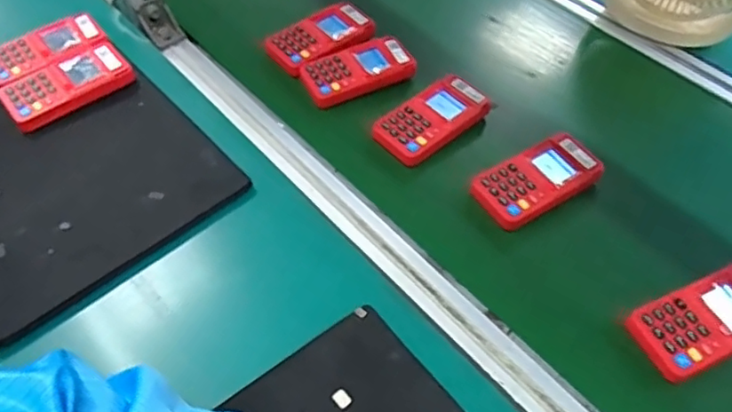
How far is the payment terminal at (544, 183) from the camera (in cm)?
57.8
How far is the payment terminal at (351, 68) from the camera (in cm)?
67.2
